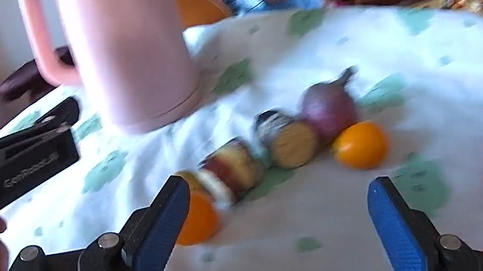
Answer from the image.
Input: Sweeping your gaze from the left side of the picture, which of the pink jug at (137, 71) or the yellowish fruit at (361, 147) would you notice earlier?
[a] the pink jug
[b] the yellowish fruit
Output: [a] the pink jug
Input: If this photo were mirrored by mistake, on which side of the yellowish fruit at (361, 147) would the pink jug at (137, 71) appear, right or left?
[a] left
[b] right
Output: [b] right
Input: If held right in front of the wrist camera, which would block less of the view, the pink jug at (137, 71) or the yellowish fruit at (361, 147)?
[a] the yellowish fruit
[b] the pink jug
Output: [a] the yellowish fruit
Input: Would a photo of the yellowish fruit at (361, 147) taken from the same distance as one of the pink jug at (137, 71) show it smaller?
[a] yes
[b] no
Output: [a] yes
